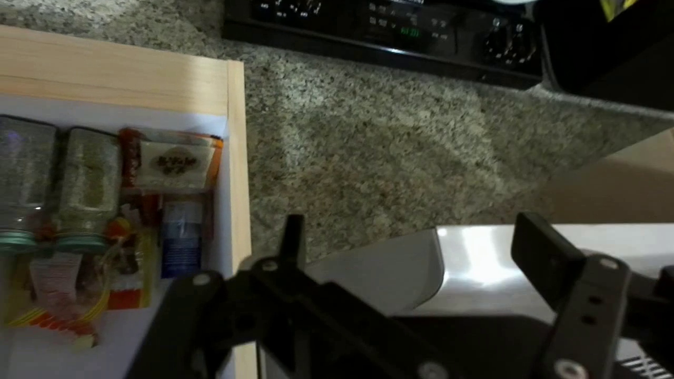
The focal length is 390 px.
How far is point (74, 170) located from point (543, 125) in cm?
104.2

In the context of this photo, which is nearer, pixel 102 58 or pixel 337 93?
pixel 102 58

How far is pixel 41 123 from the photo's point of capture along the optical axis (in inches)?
13.42

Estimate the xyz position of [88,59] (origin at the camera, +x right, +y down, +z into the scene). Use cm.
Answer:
(-21.1, -11.0, 32.5)

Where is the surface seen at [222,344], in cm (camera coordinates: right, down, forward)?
(-3.4, 4.5, 11.2)

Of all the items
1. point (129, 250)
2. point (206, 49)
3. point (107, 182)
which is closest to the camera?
point (107, 182)

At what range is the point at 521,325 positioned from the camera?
92 mm

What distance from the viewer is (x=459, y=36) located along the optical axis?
0.865 metres

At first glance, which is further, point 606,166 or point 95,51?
point 606,166

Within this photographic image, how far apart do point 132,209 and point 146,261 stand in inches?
4.21

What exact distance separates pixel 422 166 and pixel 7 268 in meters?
0.682

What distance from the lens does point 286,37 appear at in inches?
28.84

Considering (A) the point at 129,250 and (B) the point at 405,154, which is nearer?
(A) the point at 129,250

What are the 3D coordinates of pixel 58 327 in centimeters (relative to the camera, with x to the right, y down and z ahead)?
(-32.7, 16.1, 45.1)

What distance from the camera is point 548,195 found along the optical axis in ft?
3.066

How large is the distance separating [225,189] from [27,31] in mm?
200

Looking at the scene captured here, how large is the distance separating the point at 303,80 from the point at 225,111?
0.447 meters

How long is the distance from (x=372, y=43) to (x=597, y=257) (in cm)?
72.8

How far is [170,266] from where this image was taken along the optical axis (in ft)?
1.598

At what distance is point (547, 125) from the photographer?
102.6 cm

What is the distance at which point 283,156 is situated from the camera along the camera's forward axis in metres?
0.703

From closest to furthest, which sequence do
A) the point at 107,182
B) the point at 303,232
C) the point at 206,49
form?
1. the point at 303,232
2. the point at 107,182
3. the point at 206,49

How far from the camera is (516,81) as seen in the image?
0.954 metres
